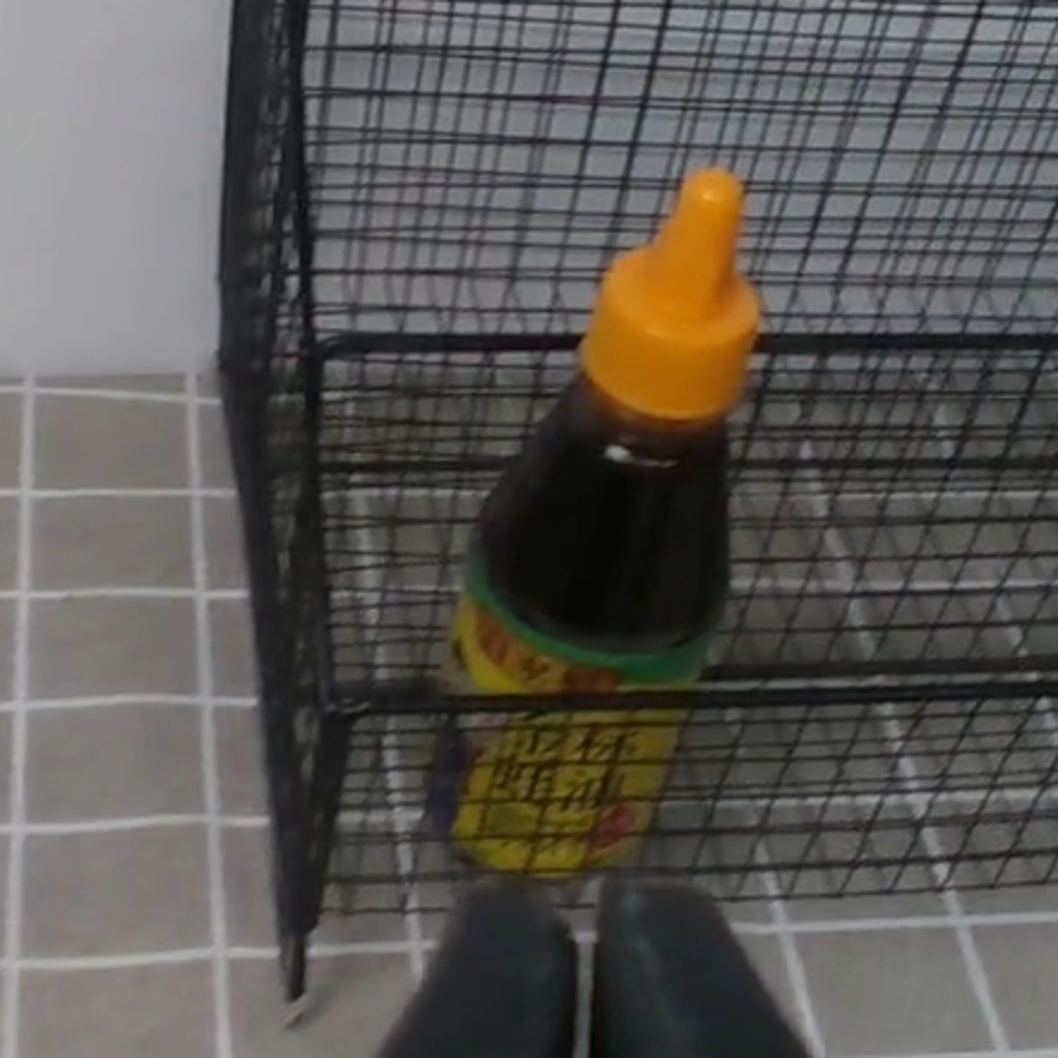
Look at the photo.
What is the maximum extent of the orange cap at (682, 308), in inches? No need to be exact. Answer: 2 inches
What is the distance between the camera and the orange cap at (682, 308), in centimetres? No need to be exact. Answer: 40 centimetres
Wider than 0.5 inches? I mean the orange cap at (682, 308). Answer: yes
